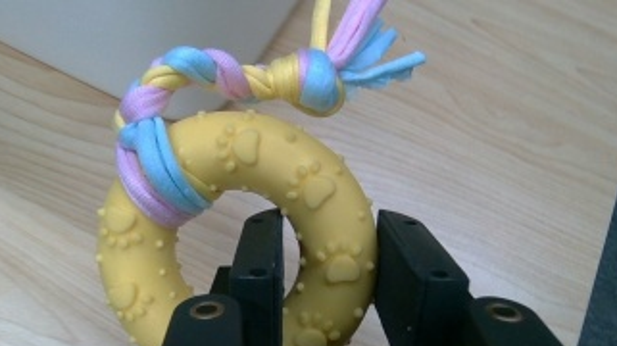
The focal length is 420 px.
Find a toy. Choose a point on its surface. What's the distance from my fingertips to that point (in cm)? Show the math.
Where the fingertips would meet: at (328, 254), depth: about 11.2 cm
Toy: at (223, 150), depth: about 9.1 cm
Ahead = object depth - fingertip depth = 9.1 - 11.2 = -2.1 cm
Right of the fingertips: about -2.4 cm
Down from the fingertips: about -2.4 cm
Total distance = sqrt(ahead^2 + right^2 + down^2) = sqrt((-2.1)^2 + (-2.4)^2 + (-2.4)^2) = 4.0 cm
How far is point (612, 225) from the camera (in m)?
0.950
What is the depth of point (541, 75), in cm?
26.9
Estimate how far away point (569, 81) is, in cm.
26.9
